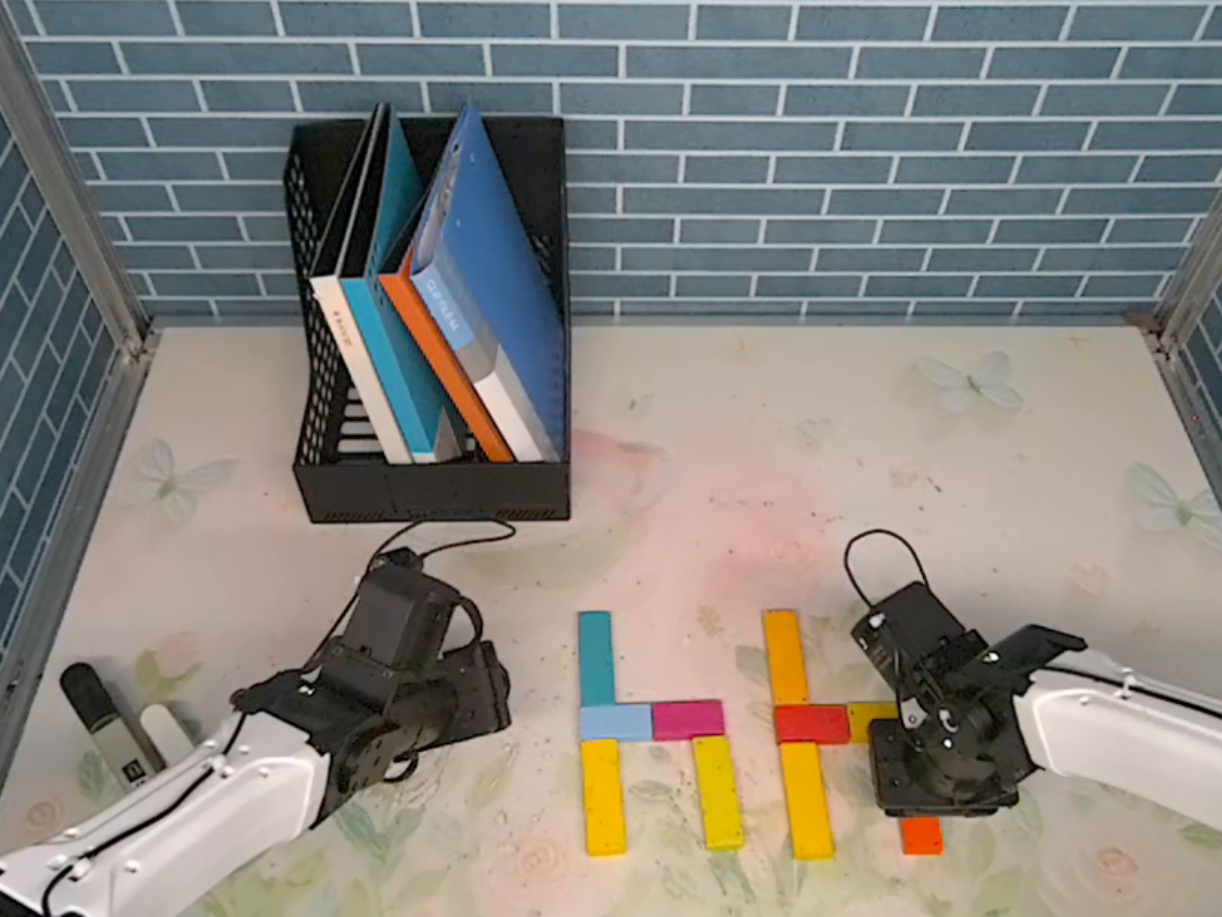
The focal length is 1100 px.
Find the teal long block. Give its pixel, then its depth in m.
(597, 649), 0.981 m
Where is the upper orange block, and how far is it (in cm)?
(785, 646), 98.0 cm
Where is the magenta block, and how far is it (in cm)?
(670, 721), 92.0 cm
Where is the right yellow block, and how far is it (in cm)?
(805, 791), 89.5 cm
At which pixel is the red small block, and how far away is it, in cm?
(792, 724), 93.7 cm
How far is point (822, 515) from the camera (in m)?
1.07
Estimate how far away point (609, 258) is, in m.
1.21
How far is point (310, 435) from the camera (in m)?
1.06
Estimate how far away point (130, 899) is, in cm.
47.2
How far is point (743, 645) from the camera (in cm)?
98.6
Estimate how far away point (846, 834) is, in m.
0.88
